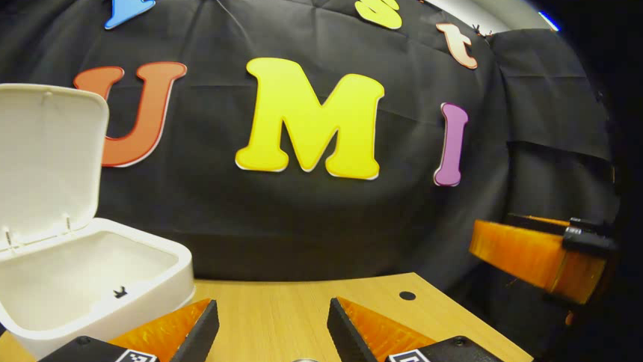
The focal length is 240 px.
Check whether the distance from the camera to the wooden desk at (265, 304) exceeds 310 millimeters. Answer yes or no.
Yes
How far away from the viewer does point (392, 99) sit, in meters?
~0.608 meters
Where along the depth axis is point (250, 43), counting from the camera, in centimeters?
~45.7 centimeters
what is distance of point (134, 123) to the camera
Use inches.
~14.7 inches
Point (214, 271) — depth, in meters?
~0.475 meters
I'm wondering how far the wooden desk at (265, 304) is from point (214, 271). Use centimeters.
~15.2 centimeters
